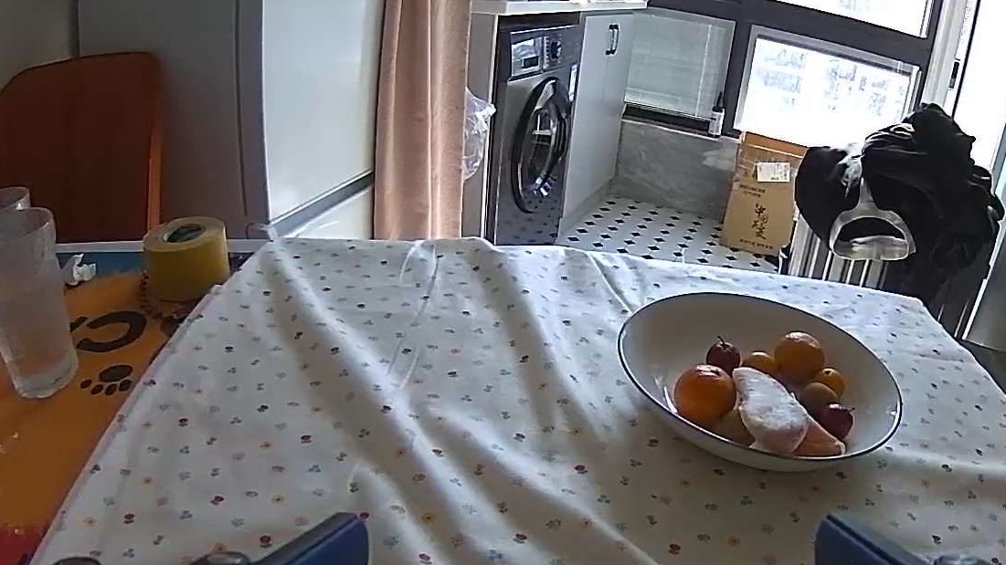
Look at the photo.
Is the list [the small orange fruit at pixel 701,392, the yellow tape roll] already sorted by image x from largest to smallest, with x growing rightward?
yes
Turning the camera which way, left or right, would fail to move the yellow tape roll toward the centre of the frame?
right
Would the centre of the photo get closer to the white bowl at pixel 671,335 if the white bowl at pixel 671,335 were nudged slightly leftward?
yes
If you read the image row by row starting at the bottom edge, which of the yellow tape roll or the small orange fruit at pixel 701,392 comes up first?
the small orange fruit
